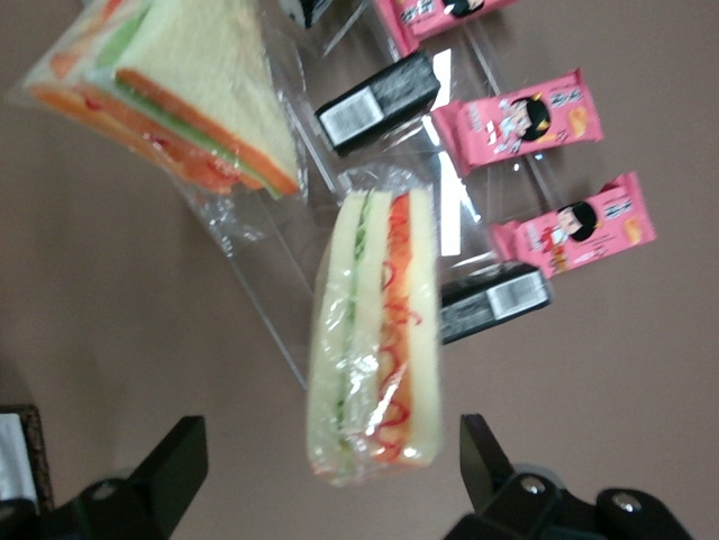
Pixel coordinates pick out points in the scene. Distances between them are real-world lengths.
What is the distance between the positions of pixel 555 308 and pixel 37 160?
1.631ft

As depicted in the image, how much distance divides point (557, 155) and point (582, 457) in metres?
0.294

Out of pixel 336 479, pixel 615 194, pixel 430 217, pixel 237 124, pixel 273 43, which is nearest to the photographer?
pixel 336 479

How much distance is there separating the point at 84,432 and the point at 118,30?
1.338 feet

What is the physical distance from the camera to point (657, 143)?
393 millimetres

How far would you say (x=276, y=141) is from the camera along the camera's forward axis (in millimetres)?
215

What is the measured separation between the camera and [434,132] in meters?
0.382

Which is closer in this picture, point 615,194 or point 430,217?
point 430,217

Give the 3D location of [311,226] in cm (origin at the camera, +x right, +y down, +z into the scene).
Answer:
(-4.8, -4.0, 39.6)

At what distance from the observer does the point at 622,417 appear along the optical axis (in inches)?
16.58

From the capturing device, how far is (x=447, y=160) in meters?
0.386

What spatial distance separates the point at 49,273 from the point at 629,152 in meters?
0.549

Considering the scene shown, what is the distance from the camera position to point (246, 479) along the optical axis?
0.425 meters

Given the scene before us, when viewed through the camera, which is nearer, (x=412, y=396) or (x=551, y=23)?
(x=412, y=396)

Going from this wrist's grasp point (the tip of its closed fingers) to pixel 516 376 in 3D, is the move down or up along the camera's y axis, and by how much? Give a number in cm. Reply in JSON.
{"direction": "down", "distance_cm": 4.8}

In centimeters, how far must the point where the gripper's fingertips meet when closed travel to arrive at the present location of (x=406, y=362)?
3.6

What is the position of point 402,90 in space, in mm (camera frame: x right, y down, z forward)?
(22, -103, 247)

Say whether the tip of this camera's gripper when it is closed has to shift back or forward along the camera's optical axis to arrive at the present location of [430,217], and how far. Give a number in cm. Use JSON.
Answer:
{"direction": "forward", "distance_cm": 6.9}

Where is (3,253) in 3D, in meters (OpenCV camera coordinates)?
(-0.335, -0.016, 0.398)

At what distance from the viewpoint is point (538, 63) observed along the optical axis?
0.384 m

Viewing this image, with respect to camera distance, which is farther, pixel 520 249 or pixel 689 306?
pixel 689 306

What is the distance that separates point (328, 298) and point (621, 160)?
1.121 feet

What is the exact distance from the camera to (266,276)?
40.3cm

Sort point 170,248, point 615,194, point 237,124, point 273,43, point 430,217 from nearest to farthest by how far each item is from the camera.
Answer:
point 237,124, point 430,217, point 615,194, point 273,43, point 170,248

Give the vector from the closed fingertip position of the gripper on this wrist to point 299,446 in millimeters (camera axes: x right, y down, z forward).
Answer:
(-54, 118, 267)

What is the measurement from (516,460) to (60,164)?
0.514 meters

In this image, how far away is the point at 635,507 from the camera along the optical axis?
87 millimetres
